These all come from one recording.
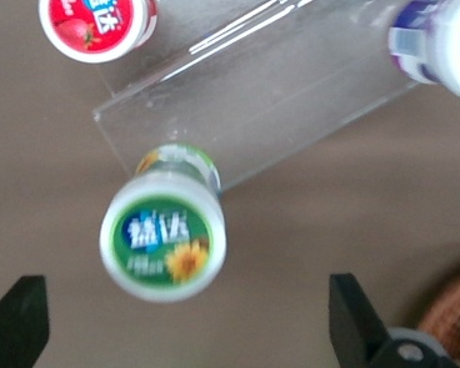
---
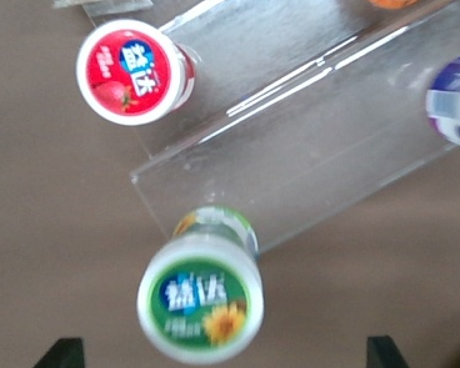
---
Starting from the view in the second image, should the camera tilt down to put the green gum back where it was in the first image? Yes.
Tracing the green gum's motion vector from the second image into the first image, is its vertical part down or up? Up.
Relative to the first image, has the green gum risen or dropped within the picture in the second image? Dropped.
